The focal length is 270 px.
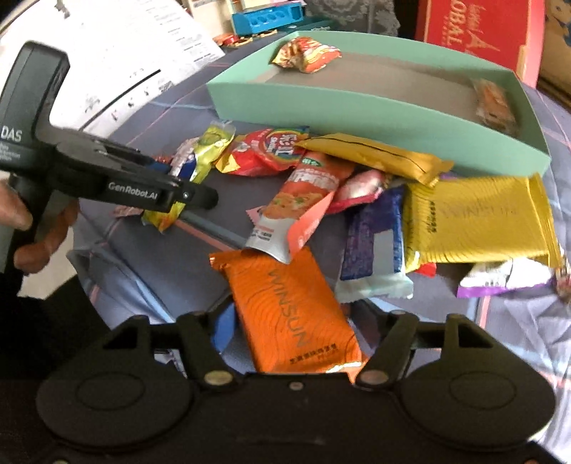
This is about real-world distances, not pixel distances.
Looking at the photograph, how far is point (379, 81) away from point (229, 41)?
0.706 m

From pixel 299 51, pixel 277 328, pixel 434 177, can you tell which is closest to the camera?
pixel 277 328

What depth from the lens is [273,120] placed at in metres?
0.290

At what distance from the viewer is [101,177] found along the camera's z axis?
113 mm

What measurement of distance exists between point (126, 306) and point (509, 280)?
0.959ft

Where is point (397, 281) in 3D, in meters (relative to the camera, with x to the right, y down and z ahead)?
(0.056, 0.025, 0.136)

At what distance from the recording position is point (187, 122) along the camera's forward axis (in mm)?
344

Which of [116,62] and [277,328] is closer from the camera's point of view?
[277,328]

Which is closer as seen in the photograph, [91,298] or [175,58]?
[91,298]

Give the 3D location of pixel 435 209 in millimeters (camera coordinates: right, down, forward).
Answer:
(89, -17, 151)

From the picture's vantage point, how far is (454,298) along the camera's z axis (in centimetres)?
15.7

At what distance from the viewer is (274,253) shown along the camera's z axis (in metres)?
0.148

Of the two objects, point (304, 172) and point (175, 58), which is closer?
point (304, 172)

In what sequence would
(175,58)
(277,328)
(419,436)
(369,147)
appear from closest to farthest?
(419,436)
(277,328)
(369,147)
(175,58)

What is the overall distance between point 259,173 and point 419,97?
0.800ft

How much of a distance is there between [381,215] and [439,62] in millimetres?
348

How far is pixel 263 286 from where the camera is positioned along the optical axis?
13.7 cm

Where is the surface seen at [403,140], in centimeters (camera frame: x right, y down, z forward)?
(10.4, -9.1, 22.7)

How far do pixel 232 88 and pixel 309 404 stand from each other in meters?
0.318

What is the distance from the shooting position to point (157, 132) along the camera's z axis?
13.71 inches

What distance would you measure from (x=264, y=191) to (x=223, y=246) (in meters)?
0.064

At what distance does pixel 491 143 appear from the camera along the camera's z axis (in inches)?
6.86

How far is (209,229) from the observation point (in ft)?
0.729
